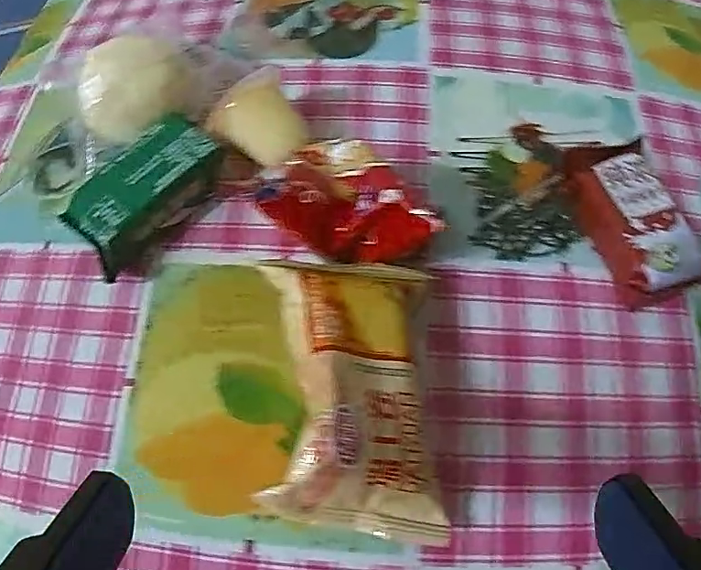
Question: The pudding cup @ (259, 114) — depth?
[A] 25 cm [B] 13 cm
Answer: A

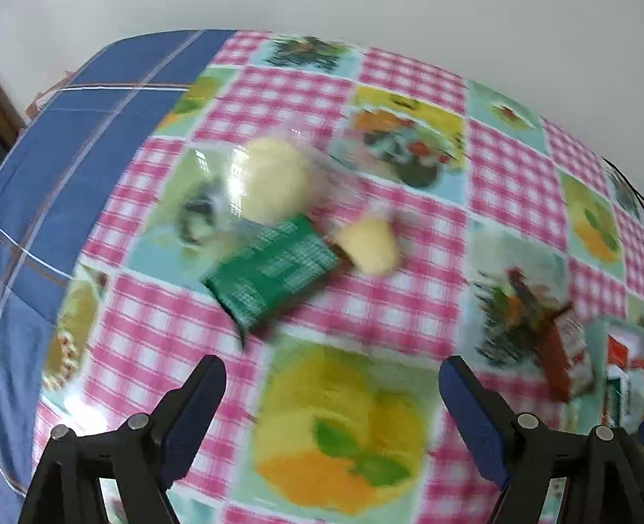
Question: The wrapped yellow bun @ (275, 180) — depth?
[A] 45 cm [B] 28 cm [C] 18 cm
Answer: C

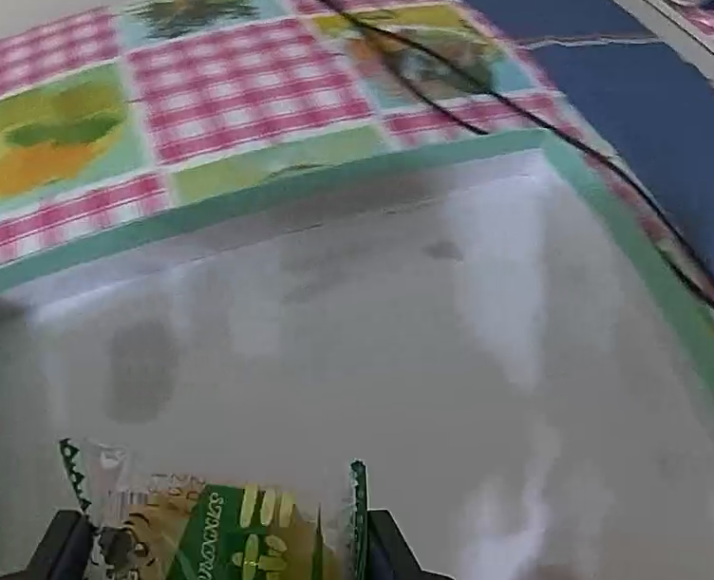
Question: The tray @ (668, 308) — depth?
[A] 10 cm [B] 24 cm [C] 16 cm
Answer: B

